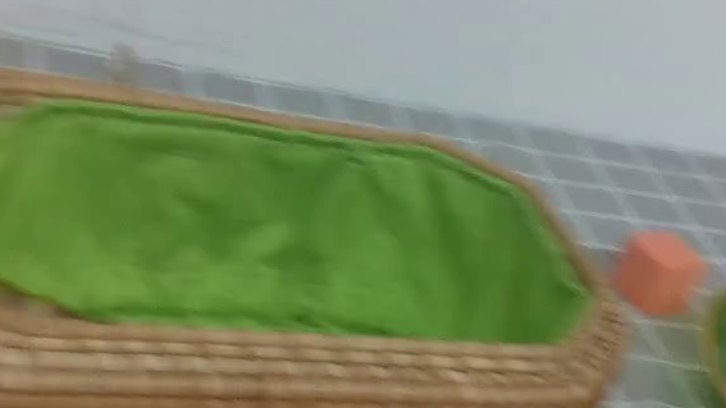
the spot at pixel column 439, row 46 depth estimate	78.9 centimetres
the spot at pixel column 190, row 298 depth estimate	50.4 centimetres
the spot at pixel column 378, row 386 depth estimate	36.8 centimetres
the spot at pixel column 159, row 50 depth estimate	75.1 centimetres
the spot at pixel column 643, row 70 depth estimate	83.1 centimetres
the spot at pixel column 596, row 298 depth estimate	42.8 centimetres
